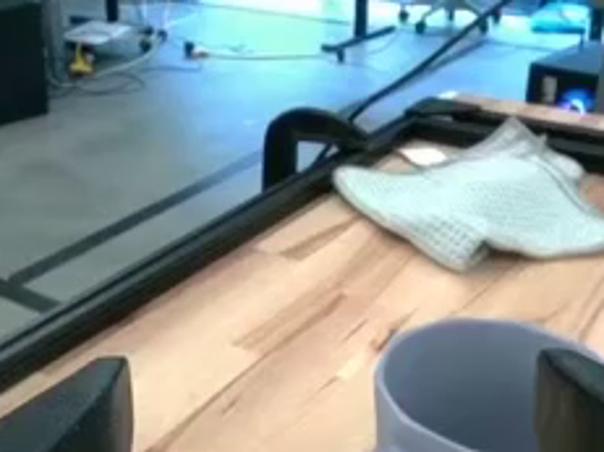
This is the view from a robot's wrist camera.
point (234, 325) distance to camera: 52 cm
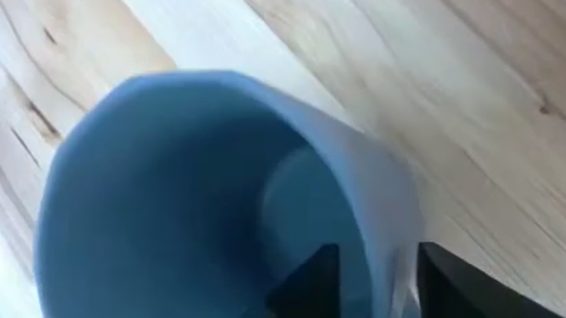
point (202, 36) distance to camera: 21 cm
